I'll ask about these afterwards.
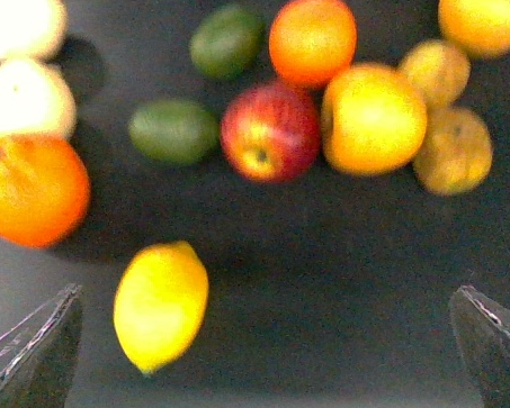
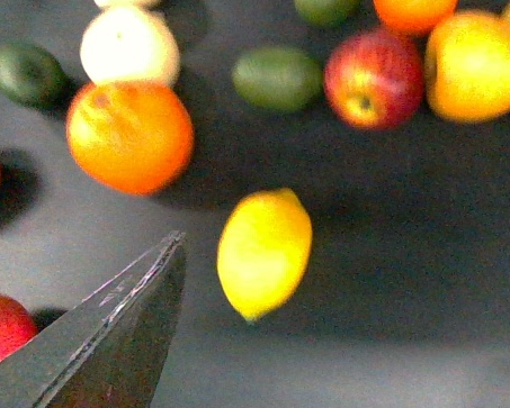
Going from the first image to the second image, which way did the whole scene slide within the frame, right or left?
Right

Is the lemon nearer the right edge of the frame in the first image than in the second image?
No

